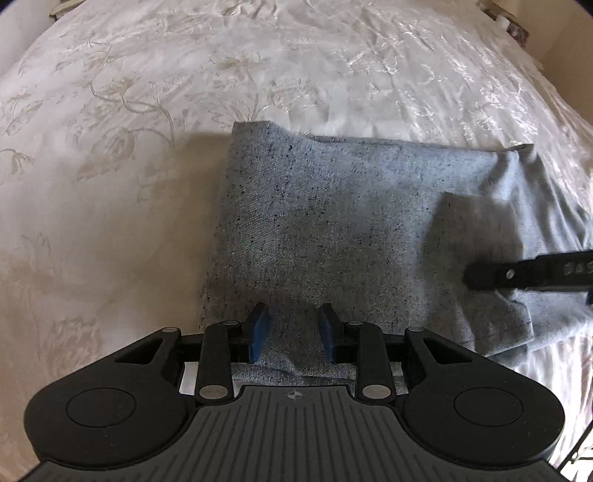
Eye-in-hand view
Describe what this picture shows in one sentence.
A folded piece of grey speckled fabric lies on a shiny cream bedspread with a floral pattern, with a black gripper in front of it and part of another black tool reaching in from the right.
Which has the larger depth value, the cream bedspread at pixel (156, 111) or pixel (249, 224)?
cream bedspread at pixel (156, 111)
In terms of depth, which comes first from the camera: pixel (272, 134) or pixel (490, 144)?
pixel (272, 134)
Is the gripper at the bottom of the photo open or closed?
It is open.
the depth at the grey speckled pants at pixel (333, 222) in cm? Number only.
16.4
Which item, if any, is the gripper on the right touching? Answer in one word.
Fabric
